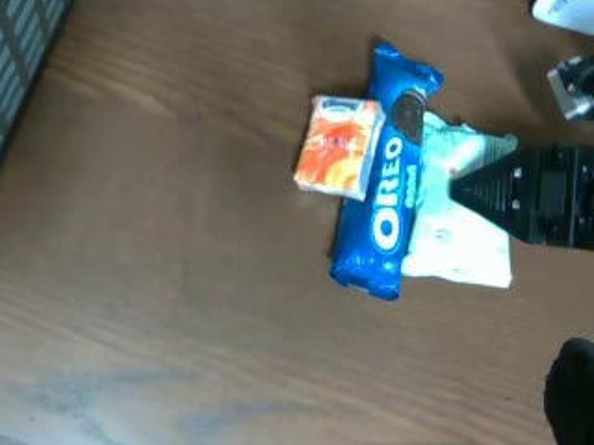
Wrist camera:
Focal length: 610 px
### Distance between end-effector fingertips and the pale green packet (cm)?
37.9 cm

